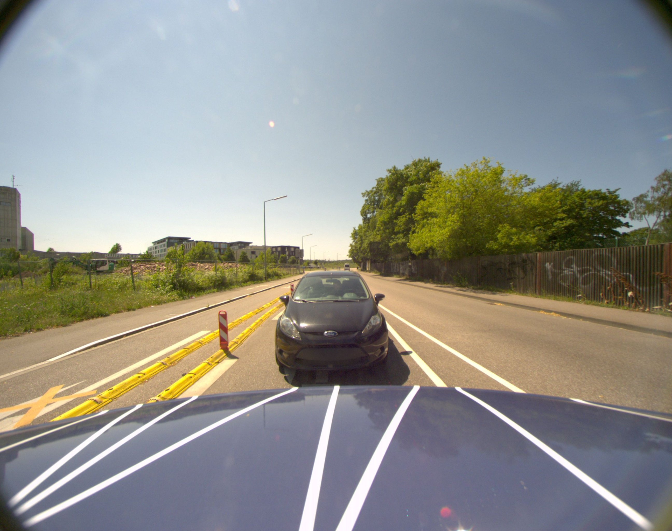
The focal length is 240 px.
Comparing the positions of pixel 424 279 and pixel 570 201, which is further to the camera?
pixel 570 201

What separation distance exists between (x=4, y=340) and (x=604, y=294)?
1729cm

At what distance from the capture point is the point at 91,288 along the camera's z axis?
45.9ft

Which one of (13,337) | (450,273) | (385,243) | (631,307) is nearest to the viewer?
(13,337)

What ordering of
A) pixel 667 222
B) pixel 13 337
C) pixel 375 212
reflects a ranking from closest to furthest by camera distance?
pixel 13 337 → pixel 375 212 → pixel 667 222

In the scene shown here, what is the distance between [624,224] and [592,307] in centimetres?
5752

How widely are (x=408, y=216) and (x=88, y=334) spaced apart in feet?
71.0

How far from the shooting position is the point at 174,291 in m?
11.7

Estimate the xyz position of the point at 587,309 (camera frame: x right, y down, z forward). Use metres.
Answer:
(8.71, 1.46, 8.22)

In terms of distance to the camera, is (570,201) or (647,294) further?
(570,201)

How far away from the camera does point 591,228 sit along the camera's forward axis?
143 feet

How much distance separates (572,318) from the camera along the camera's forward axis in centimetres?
723

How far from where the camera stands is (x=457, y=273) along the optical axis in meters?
17.1

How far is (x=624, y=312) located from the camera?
24.8 ft

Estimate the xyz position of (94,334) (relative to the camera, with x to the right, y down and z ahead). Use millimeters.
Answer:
(-6288, 1702, 6107)

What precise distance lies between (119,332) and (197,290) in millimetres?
7570

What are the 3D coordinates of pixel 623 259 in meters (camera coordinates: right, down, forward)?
(9.53, -0.27, 7.85)

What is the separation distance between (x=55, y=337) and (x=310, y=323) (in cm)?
707

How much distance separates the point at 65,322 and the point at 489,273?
18.3 metres

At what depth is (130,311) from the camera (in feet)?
27.7

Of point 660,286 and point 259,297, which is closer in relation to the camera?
point 660,286

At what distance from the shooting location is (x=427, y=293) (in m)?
14.8

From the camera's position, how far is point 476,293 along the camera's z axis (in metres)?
13.1
